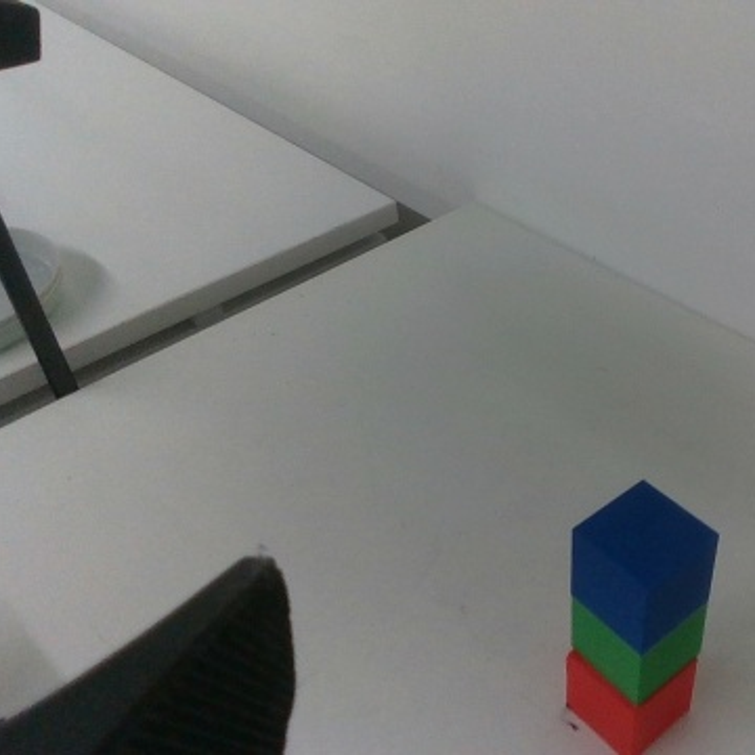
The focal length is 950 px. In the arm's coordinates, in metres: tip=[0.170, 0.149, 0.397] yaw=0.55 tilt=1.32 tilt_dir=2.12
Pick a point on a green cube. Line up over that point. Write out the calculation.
Green cube: at (640, 674)
Where the gripper would land: below the image
Gap right in the image: about 0.048 m
Gap up in the image: about 0.225 m
Image right, in the arm's axes = (cos(yaw), sin(yaw)) = (cos(0.55), sin(0.55)) = (0.853, 0.523)
Image up, in the arm's axes = (-sin(yaw), cos(yaw)) = (-0.523, 0.853)
Move = gap right * image right + gap up * image up = 0.048 * (0.853, 0.523) + 0.225 * (-0.523, 0.853) = (-0.077, 0.217) m
New position = tip + move = (0.170, 0.149) + (-0.077, 0.217) = (0.093, 0.366) m
Length of the move = sqrt((-0.077)^2 + 0.217^2) = 0.230 m
Lined up before moving (within 0.02 m)? 0.230 >= 0.02, so no
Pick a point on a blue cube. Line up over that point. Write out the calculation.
Blue cube: at (644, 561)
Where the gripper would land: below the image
Gap right in the image: about 0.046 m
Gap up in the image: about 0.231 m
Image right, in the arm's axes = (cos(yaw), sin(yaw)) = (cos(0.55), sin(0.55)) = (0.853, 0.523)
Image up, in the arm's axes = (-sin(yaw), cos(yaw)) = (-0.523, 0.853)
Move = gap right * image right + gap up * image up = 0.046 * (0.853, 0.523) + 0.231 * (-0.523, 0.853) = (-0.082, 0.221) m
New position = tip + move = (0.170, 0.149) + (-0.082, 0.221) = (0.088, 0.370) m
Length of the move = sqrt((-0.082)^2 + 0.221^2) = 0.236 m
Lined up before moving (within 0.02 m)? 0.236 >= 0.02, so no
